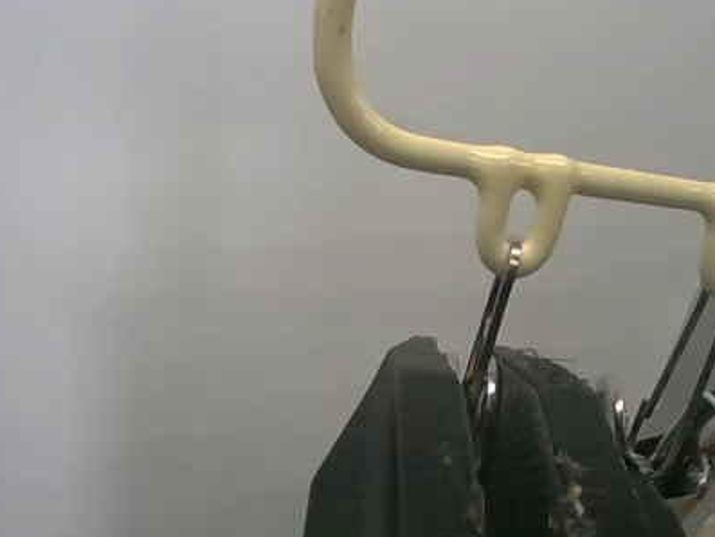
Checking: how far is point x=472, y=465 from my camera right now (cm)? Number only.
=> 6.8
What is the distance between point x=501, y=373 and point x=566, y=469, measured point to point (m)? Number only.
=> 0.021
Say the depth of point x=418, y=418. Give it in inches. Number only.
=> 2.9
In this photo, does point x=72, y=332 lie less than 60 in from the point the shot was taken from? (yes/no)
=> Yes.
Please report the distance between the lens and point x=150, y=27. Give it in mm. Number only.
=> 577
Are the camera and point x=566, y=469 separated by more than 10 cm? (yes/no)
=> No.
